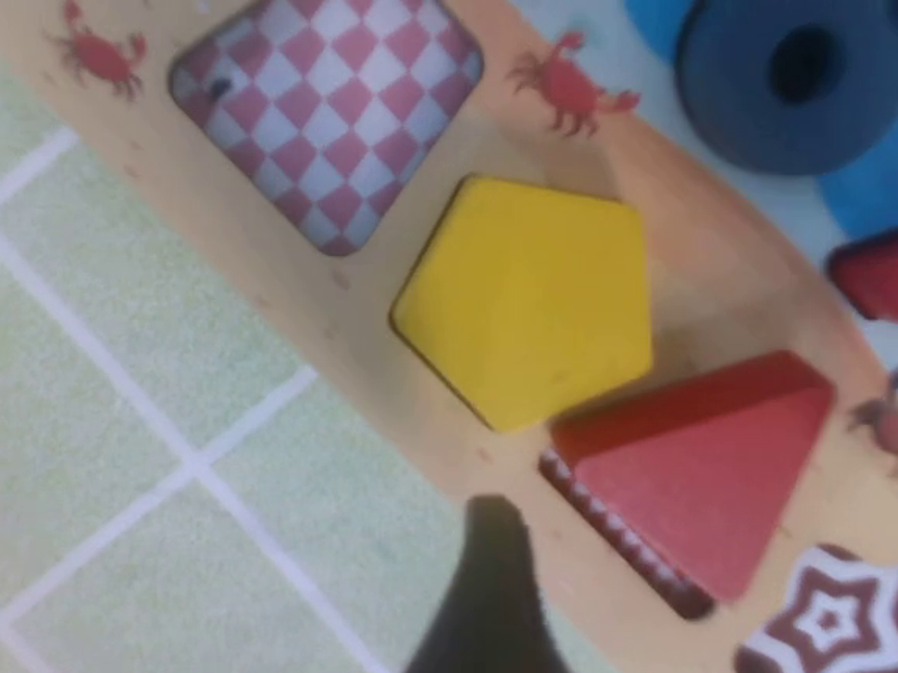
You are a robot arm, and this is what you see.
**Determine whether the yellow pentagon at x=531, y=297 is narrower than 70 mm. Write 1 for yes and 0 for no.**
1

